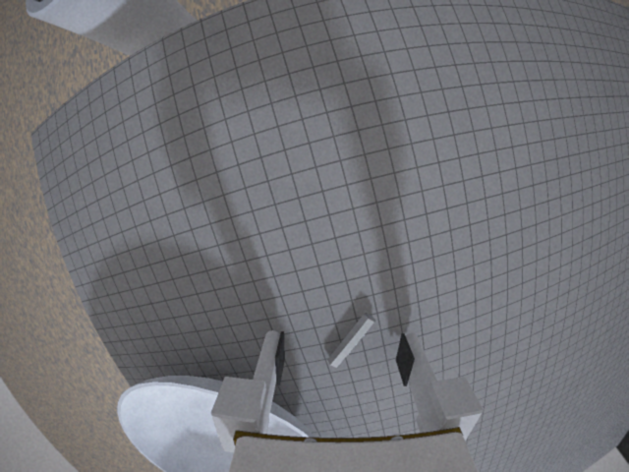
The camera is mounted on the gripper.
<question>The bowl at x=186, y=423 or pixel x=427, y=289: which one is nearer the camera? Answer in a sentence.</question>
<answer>Looking at the bowl at x=186, y=423 and pixel x=427, y=289, the camera sits closer to pixel x=427, y=289.</answer>
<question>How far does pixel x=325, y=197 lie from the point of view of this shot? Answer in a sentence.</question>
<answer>In this image, the depth of pixel x=325, y=197 is roughly 153 millimetres.</answer>
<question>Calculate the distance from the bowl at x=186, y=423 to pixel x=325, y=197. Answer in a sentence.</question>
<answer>The real-world distance between the bowl at x=186, y=423 and pixel x=325, y=197 is approximately 229 millimetres.</answer>
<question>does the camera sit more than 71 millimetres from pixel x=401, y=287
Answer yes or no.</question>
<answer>yes</answer>
